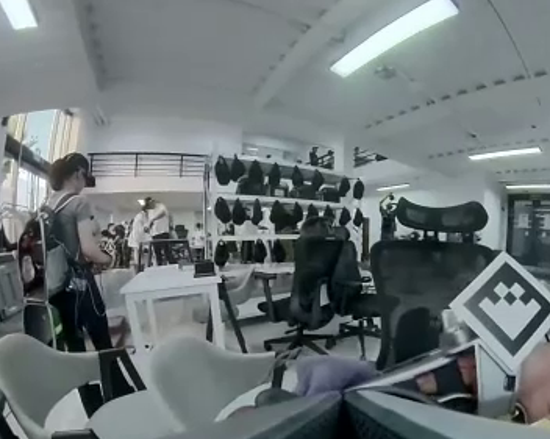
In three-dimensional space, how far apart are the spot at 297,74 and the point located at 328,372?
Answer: 314 cm or so.
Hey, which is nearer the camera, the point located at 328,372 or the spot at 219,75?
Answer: The point located at 328,372 is closer.
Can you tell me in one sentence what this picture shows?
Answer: It shows a bright, white-walled indoor workspace with chairs, a white table, shelves of dark items, and several people, including one on the left wearing a backpack and a headset.
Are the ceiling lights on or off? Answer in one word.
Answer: On
